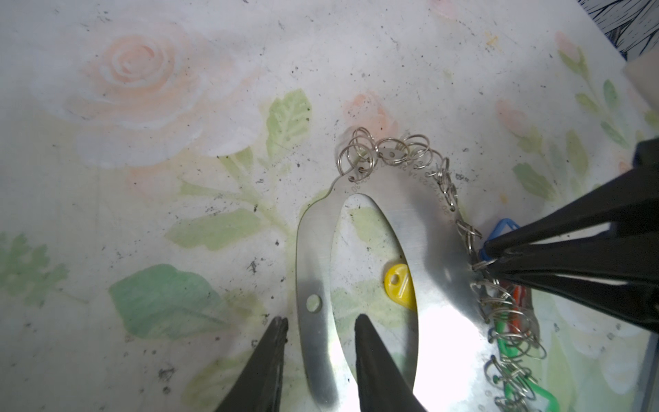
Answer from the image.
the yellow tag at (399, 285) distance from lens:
14.4 centimeters
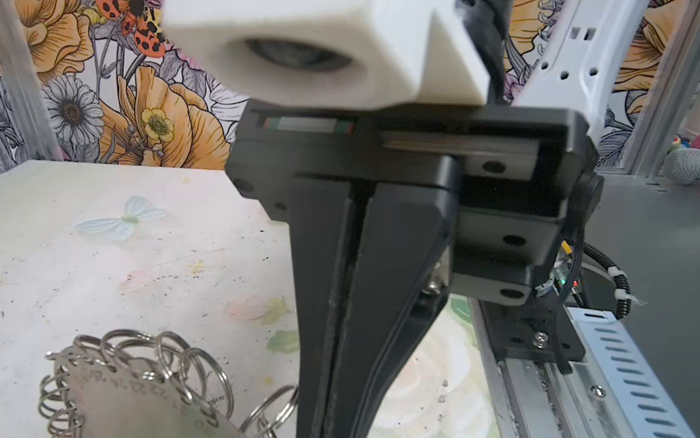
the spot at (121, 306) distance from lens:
38.2 centimeters
